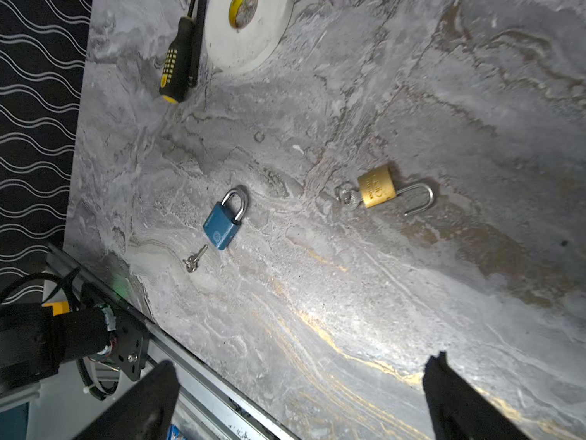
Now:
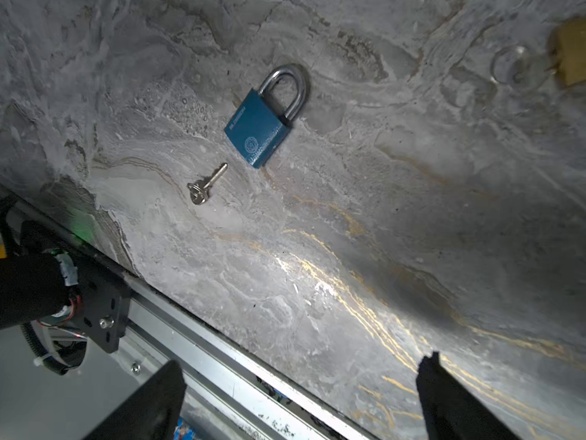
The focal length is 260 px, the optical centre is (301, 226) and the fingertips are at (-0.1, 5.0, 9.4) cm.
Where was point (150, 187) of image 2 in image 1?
[163, 260]
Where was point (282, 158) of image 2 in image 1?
[237, 242]
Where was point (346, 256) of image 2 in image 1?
[274, 307]
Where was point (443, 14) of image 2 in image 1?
[313, 162]
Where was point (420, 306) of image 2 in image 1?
[316, 340]
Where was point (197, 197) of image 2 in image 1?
[190, 267]
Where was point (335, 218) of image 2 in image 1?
[267, 281]
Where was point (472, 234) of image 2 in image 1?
[338, 292]
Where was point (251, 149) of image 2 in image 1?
[217, 239]
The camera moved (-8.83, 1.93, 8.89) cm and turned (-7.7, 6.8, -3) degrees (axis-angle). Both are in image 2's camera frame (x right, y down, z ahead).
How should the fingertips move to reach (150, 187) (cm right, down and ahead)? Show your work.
In image 1: (163, 260)
Lens distortion: small, but non-square pixels can throw off triangulation
Depth by eye ≈ 23.8 cm
Right of the camera ≈ -13.8 cm
Down from the camera ≈ -3.3 cm
From the fingertips = (right, down, depth) - fingertips = (-13.8, -3.3, 23.8) - (-0.1, 5.0, 9.4) = (-13.7, -8.3, 14.4) cm
Between the fingers? no
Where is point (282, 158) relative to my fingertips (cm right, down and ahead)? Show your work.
In image 1: (237, 242)
Lens distortion: small
Corrected for the turn = (237, 242) rotated by (7.7, -6.8, 3) degrees = (203, 203)
Disparity in x = 203 - 282 = -79 px
Pixels from centre = 203 - 301 = -98 px
Depth = (focal length * move right - pixels from centre * move ahead) / disparity = (260 * (-8.83) - (-98) * 8.89) / (-79) = (-2295.8 - (-871.22)) / (-79) = -1424.58 / (-79) = 18.0 cm
Right of the camera ≈ -1.3 cm
Down from the camera ≈ -4.4 cm
From the fingertips = (right, down, depth) - fingertips = (-1.3, -4.4, 18.0) - (-0.1, 5.0, 9.4) = (-1.2, -9.4, 8.6) cm
Between the fingers? no
